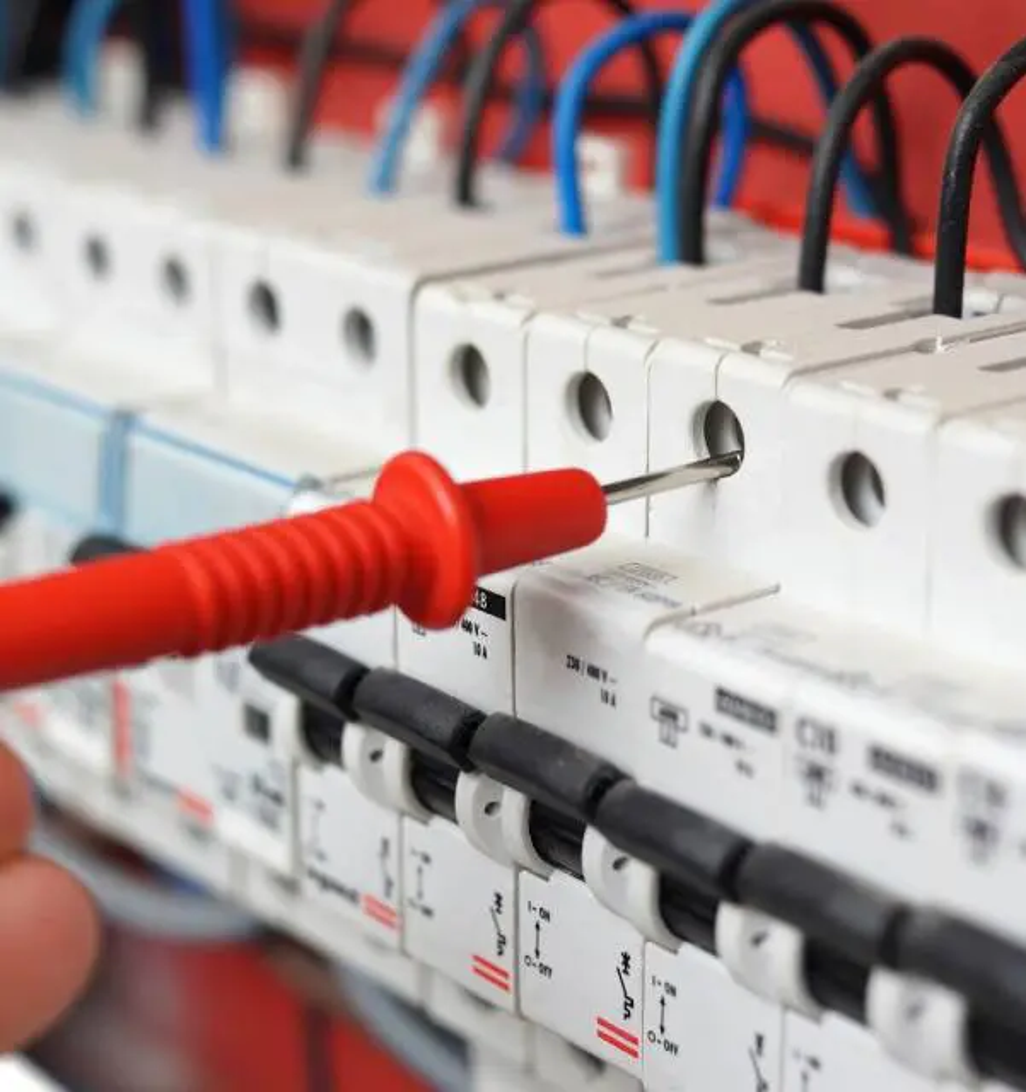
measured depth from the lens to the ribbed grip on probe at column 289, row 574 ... 28 cm.
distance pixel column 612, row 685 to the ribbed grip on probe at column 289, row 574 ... 3 cm.
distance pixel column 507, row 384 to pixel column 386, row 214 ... 5 cm.
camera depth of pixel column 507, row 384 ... 32 cm.
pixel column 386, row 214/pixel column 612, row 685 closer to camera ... Pixel column 612, row 685.
